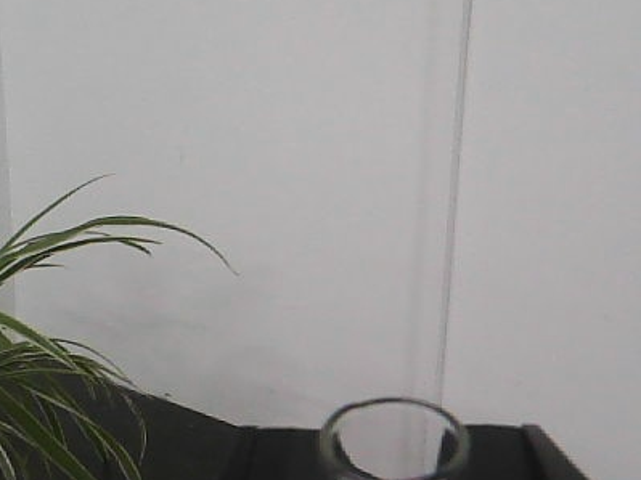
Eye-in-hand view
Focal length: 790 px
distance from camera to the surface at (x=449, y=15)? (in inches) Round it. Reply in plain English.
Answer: Roughly 30 inches from the viewpoint.
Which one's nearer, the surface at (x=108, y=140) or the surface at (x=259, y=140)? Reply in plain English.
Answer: The surface at (x=259, y=140) is closest.
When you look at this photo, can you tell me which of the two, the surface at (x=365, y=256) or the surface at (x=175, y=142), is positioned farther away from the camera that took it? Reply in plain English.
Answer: It's the surface at (x=175, y=142).
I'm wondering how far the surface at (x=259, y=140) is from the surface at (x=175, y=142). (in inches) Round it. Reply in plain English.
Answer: Around 5 inches, point to point.
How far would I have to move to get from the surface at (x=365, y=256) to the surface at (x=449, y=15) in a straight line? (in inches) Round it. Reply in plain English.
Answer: Straight line: 10 inches.
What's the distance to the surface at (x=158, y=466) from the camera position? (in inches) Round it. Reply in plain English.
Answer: Depth: 36 inches.
